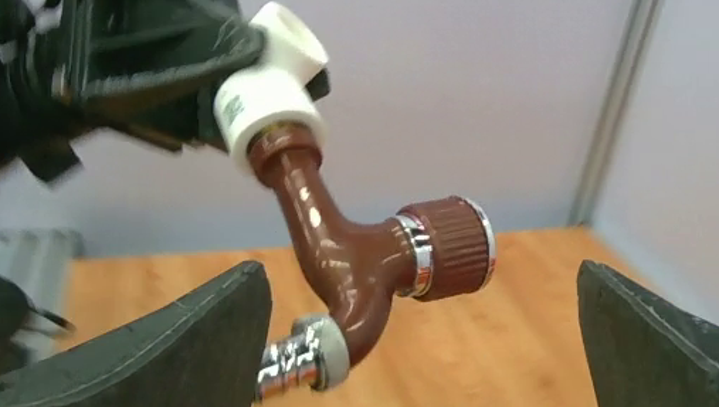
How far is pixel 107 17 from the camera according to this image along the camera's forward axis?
0.276m

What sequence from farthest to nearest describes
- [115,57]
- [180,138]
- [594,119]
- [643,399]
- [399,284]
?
[594,119] → [180,138] → [115,57] → [399,284] → [643,399]

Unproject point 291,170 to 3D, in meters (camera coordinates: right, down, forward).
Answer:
(-0.024, -0.012, 0.228)

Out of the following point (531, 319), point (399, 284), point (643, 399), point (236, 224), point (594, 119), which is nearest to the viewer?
point (643, 399)

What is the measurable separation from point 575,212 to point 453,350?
0.422m

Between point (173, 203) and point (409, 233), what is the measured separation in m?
0.620

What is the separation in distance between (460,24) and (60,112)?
0.552 meters

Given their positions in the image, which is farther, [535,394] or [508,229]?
[508,229]

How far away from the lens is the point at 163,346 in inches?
3.84

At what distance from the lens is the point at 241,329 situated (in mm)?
133

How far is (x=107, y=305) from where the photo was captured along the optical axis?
674 mm

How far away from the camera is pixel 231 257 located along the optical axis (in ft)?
2.534

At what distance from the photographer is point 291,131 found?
0.764 ft

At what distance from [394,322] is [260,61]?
479 mm

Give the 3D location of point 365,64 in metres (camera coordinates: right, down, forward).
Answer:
(0.009, -0.172, 0.758)

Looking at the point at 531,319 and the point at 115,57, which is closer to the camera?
the point at 115,57

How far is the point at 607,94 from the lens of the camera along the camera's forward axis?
2.849 ft

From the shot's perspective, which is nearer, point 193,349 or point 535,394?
point 193,349

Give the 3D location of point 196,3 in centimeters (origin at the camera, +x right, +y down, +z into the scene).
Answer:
(-6.6, -8.2, 25.8)

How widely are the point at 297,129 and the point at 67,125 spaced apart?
6.26 inches

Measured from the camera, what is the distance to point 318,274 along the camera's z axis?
206 millimetres

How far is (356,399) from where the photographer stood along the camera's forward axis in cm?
57.7

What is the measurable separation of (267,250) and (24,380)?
714 mm
